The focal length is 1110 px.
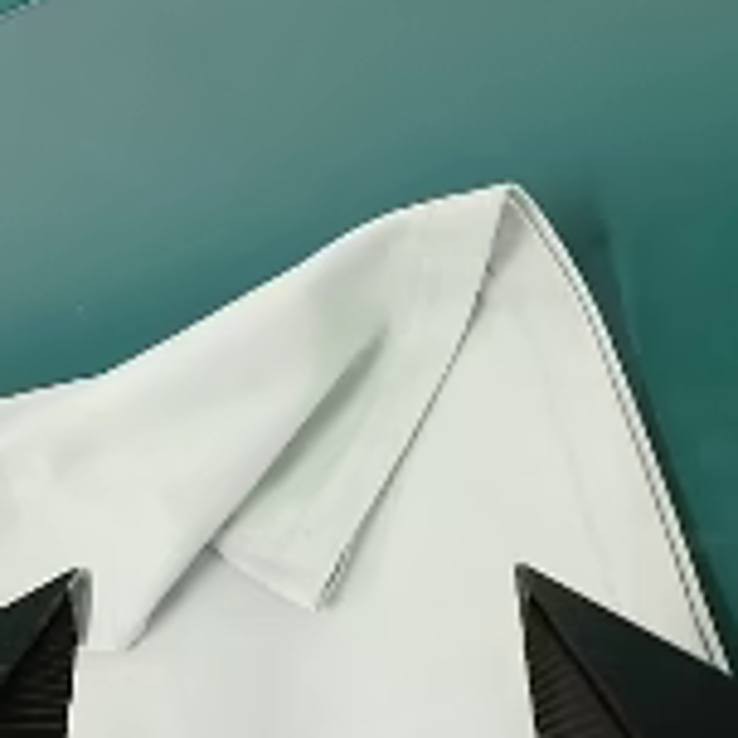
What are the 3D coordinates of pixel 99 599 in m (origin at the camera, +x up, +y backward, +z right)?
(-0.081, -0.382, -0.095)

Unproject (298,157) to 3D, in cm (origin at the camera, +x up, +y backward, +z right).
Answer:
(7.9, -42.1, -2.7)

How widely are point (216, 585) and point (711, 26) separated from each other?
0.245 m

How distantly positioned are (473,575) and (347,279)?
10.1 cm

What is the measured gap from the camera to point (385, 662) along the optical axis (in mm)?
354

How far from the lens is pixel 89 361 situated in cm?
42.7

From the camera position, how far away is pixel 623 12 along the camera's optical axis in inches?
15.46

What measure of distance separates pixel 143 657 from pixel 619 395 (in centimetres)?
18.5

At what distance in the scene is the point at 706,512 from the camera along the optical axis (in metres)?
0.342

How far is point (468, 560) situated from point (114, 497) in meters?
0.124

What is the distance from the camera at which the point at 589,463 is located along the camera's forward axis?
35.0 centimetres

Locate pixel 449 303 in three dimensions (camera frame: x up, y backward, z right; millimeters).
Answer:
(21, -360, 25)

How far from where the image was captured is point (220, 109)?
0.438 meters

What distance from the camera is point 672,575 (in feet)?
1.100

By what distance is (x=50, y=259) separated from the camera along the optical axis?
0.448m

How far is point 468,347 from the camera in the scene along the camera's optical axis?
368 millimetres

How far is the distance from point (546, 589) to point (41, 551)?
27.3cm

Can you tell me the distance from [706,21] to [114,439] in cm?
23.8
